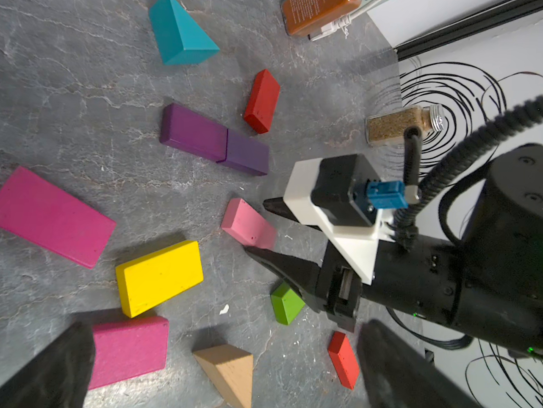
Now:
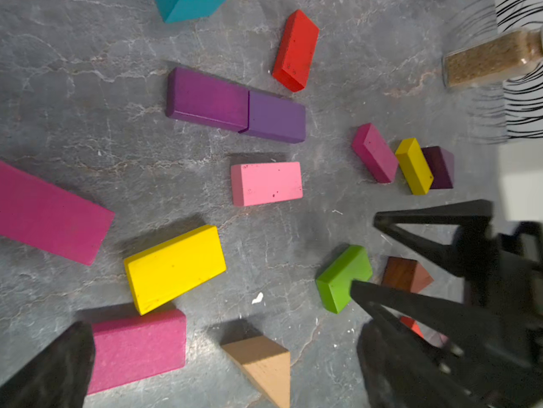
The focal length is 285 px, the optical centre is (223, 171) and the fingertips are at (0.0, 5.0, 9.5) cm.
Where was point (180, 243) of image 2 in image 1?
[167, 254]
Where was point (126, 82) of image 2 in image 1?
[129, 109]
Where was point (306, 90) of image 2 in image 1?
[268, 133]
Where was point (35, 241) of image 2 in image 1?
[46, 242]
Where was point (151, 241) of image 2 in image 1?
[141, 252]
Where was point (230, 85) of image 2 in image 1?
[213, 122]
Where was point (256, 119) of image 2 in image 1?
[232, 152]
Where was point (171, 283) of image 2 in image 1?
[158, 289]
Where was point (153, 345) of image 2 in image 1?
[140, 346]
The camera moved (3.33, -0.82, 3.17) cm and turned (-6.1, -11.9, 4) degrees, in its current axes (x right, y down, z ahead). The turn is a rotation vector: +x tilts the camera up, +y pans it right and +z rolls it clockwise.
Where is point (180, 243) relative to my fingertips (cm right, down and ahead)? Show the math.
In image 1: (167, 254)
Lens distortion: small
Without the rotation = (167, 254) rotated by (6.1, 11.9, -4) degrees = (232, 222)
Parallax in x = 232 - 180 = 52 px
Pixels from centre = 232 - 223 = 9 px
Depth = (focal length · move right - pixels from centre · move ahead) / parallax = (285 · 3.33 - 9 · 3.17) / 52 = (949.05 - 28.53) / 52 = 920.52 / 52 = 17.7 cm
Right of the camera ≈ -2.7 cm
Down from the camera ≈ 4.2 cm
From the fingertips = (right, down, depth) - fingertips = (-2.7, 4.2, 17.7) - (0.0, 5.0, 9.5) = (-2.7, -0.8, 8.2) cm
Would the fingertips close on that exact spot? no
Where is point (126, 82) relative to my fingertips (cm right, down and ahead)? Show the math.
In image 1: (129, 109)
Lens distortion: small
Without the rotation = (129, 109) rotated by (6.1, 11.9, -4) degrees = (185, 85)
Parallax in x = 185 - 126 = 59 px
Pixels from centre = 185 - 223 = -38 px
Depth = (focal length · move right - pixels from centre · move ahead) / parallax = (285 · 3.33 - (-38) · 3.17) / 59 = (949.05 - (-120.46)) / 59 = 1069.51 / 59 = 18.1 cm
Right of the camera ≈ -6.1 cm
Down from the camera ≈ -5.3 cm
From the fingertips = (right, down, depth) - fingertips = (-6.1, -5.3, 18.1) - (0.0, 5.0, 9.5) = (-6.1, -10.3, 8.6) cm
Would the fingertips close on that exact spot? no
